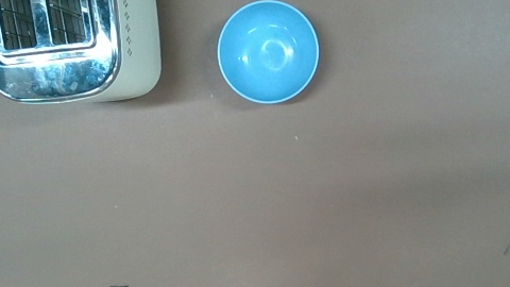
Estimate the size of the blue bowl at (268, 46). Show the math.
Real size ≈ 13.5 cm
Edge pixels: (232, 87), (303, 16)
Apparent size = √((303 - 232)² + (87 - 16)²) = 100 px
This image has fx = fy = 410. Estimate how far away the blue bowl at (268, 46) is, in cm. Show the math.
Depth = focal length · real size / apparent size = 410 · 13.5 / 100 = 55.4 cm
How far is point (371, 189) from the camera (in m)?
0.63
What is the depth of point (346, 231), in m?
0.64
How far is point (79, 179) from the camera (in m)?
0.63
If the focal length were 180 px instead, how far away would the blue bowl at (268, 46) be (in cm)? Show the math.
Depth = focal length · real size / apparent size = 180 · 13.5 / 100 = 24.3 cm
